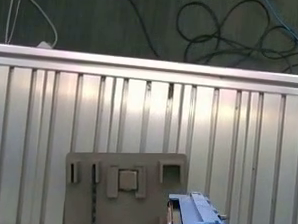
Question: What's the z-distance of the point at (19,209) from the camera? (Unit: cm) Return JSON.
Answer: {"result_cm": 68.7}

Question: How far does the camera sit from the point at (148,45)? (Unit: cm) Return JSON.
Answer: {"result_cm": 157.5}

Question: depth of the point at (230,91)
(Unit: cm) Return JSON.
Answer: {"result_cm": 69.9}

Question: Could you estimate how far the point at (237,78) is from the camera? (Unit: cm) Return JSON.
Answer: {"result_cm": 69.9}

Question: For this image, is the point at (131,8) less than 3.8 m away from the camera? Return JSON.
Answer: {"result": true}

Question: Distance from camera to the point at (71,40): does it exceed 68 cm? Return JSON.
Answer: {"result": true}

